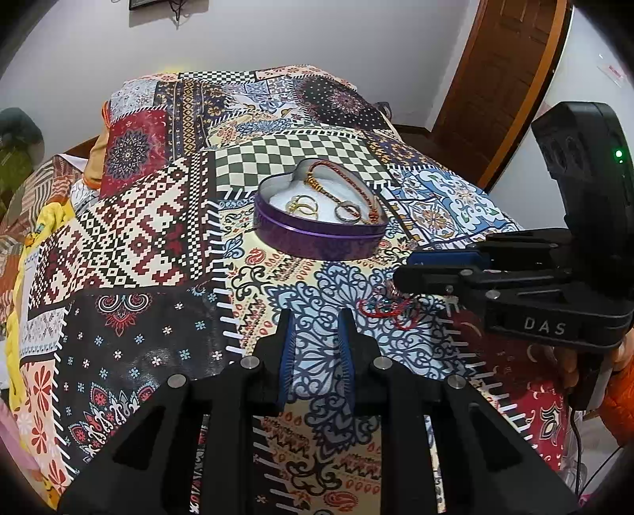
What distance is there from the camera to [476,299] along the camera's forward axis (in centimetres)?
9.4

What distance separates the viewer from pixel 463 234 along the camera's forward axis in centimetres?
24.0

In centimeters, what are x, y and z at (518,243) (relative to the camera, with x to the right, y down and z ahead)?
(14.0, -0.8, 12.7)

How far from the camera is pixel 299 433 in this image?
98 millimetres

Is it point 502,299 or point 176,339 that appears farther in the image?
point 176,339

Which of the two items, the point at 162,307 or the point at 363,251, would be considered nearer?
the point at 162,307

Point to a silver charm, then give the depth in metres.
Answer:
(386,309), 0.156 metres

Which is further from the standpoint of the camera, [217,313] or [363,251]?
[363,251]

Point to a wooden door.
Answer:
(495, 79)

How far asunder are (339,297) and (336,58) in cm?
157.4

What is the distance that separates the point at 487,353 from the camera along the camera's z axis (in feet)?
0.412

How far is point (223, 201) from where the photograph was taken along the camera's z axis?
20.3 centimetres

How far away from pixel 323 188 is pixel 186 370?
17.4cm

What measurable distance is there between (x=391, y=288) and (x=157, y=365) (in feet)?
0.536

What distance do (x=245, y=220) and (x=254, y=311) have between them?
0.085 metres

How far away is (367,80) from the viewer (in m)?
1.335

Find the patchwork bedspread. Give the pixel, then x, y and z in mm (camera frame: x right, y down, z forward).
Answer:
(138, 237), at (-151, -15, 165)

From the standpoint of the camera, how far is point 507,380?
0.105 meters

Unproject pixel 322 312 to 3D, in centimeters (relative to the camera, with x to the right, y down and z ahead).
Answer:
(0.3, 3.5, 14.6)

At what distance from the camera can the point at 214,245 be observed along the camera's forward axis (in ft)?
0.591

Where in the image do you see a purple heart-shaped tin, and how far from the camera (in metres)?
(317, 242), 0.166 metres
